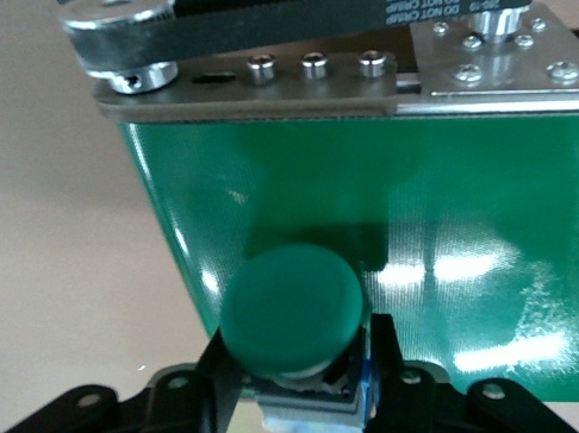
> Guess how far the green-capped button is from the lens.
0.125m
> What gripper opening do I need for the green-capped button?
0.038m
